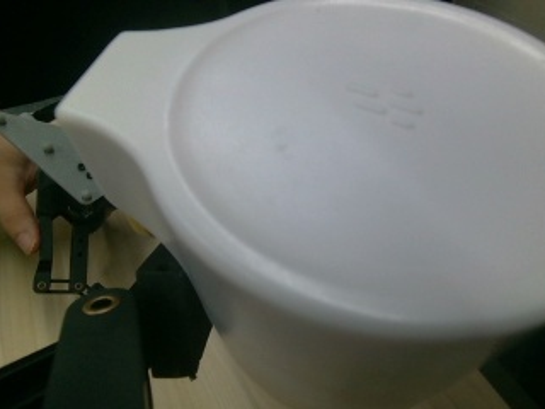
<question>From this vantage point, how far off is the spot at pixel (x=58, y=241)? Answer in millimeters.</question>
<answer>Approximately 351 mm.</answer>
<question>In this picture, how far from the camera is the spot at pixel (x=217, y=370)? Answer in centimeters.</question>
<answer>Approximately 27.0 cm.</answer>
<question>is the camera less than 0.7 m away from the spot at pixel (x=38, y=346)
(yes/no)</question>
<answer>Yes.</answer>
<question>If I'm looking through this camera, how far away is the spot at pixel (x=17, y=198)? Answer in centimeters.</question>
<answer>Approximately 29.4 cm.</answer>
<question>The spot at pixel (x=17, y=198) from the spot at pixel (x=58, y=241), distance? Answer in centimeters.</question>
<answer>Approximately 6.9 cm.</answer>
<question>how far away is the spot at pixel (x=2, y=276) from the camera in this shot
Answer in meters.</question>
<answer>Approximately 0.332 m.</answer>
